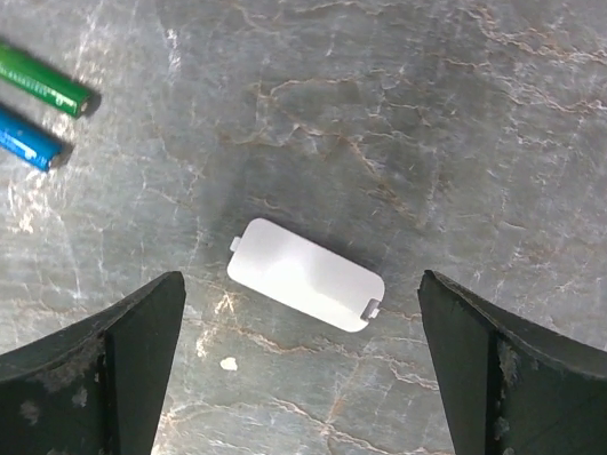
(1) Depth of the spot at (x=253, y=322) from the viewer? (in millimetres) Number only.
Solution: 184
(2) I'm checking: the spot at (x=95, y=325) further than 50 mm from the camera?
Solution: yes
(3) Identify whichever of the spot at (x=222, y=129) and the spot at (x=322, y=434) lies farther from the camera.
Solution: spot at (x=322, y=434)
